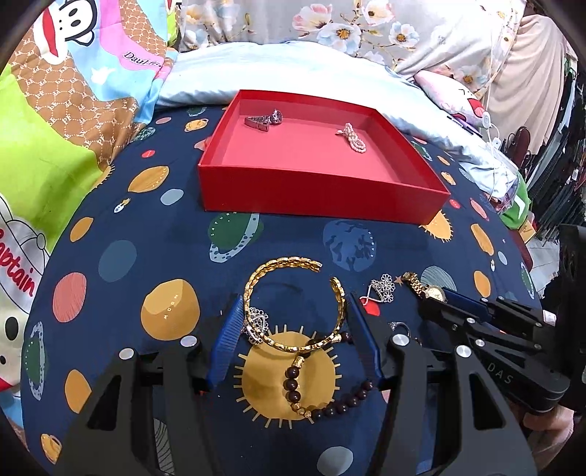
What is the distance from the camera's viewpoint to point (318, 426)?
0.339 feet

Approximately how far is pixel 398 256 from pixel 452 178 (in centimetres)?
28.3

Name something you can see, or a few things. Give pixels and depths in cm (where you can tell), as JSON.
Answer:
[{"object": "dark bead bracelet", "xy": [322, 392]}, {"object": "pale blue pillow", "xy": [293, 70], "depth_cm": 50.5}, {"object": "gold bangle", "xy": [293, 299]}, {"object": "silver ring", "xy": [259, 324]}, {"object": "red tray", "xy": [315, 197], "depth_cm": 18.8}, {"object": "silver watch", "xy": [264, 118], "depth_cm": 31.5}]

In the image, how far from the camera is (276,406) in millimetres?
109

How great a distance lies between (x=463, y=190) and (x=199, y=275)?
0.435 m

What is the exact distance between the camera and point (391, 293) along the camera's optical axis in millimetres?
172

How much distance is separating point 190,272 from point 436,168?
0.424 meters

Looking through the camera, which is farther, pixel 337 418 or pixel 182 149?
pixel 182 149

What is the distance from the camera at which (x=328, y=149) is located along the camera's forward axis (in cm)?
29.8

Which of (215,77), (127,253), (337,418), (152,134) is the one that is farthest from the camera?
(215,77)

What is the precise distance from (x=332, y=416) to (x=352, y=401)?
0.016 metres

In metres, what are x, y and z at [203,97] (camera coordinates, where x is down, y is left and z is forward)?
(-0.256, 0.164, 0.332)

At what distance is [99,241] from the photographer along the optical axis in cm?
15.2

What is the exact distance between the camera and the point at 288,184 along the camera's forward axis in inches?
6.87

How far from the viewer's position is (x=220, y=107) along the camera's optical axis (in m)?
0.356

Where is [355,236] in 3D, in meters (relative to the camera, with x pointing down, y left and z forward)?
(-0.002, -0.057, 0.200)

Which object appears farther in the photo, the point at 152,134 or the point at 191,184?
the point at 152,134
